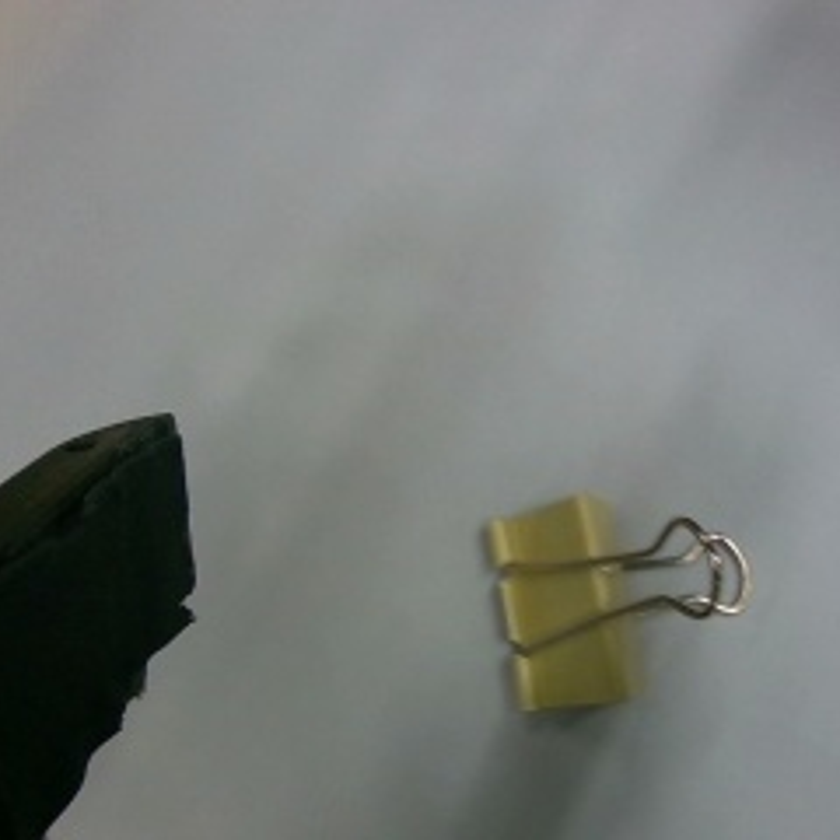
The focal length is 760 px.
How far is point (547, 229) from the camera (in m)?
0.197
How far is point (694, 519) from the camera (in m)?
0.177
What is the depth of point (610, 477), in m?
0.180
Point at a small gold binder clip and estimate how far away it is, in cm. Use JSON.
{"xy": [568, 614], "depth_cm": 15.6}
